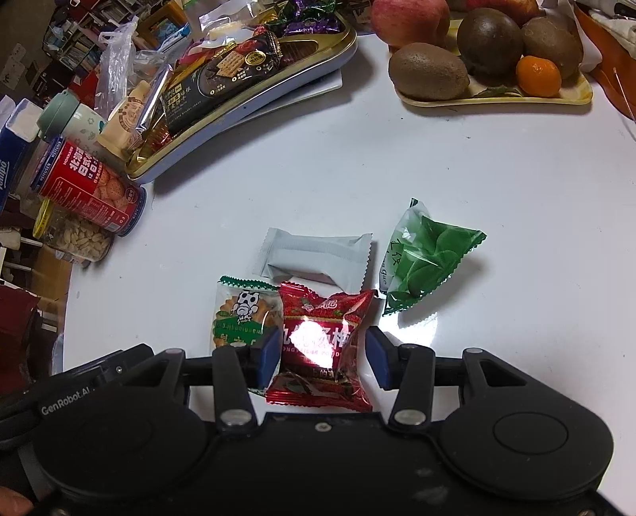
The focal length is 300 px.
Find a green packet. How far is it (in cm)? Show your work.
Pixel: (427, 261)
Edge pixels: (389, 315), (446, 224)
Size in the image = √((446 - 389)² + (315 - 224)²) = 107 px
True size ≈ 5.8 cm
Distance = focal length × true size / size in the image = 300 × 5.8 / 107 = 16.3 cm
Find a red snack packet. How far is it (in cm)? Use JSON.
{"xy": [324, 349], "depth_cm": 15.0}
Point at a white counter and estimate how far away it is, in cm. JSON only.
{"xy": [497, 190], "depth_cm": 17.3}
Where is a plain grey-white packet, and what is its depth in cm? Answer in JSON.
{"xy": [315, 258], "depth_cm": 18.4}
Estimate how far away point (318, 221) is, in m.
0.22
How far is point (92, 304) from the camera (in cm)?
32.7
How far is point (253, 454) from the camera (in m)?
0.04
